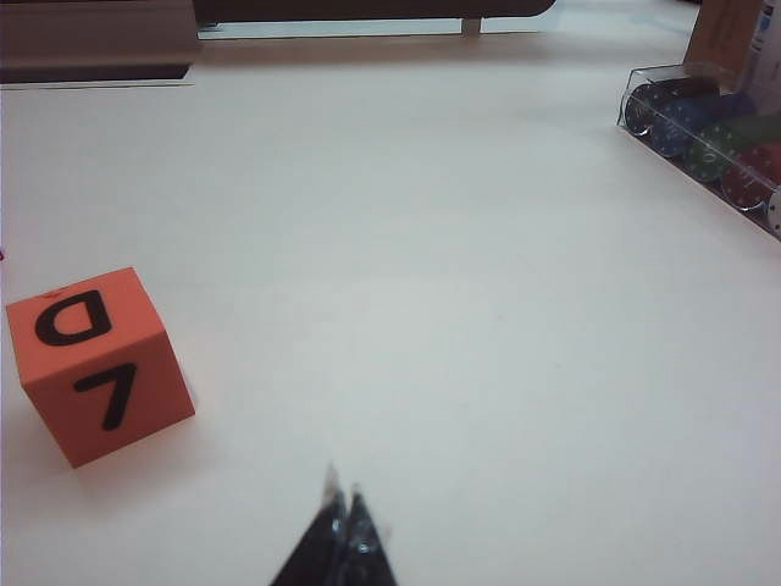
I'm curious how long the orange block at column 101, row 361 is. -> 70 millimetres
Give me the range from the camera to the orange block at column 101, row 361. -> 206 millimetres
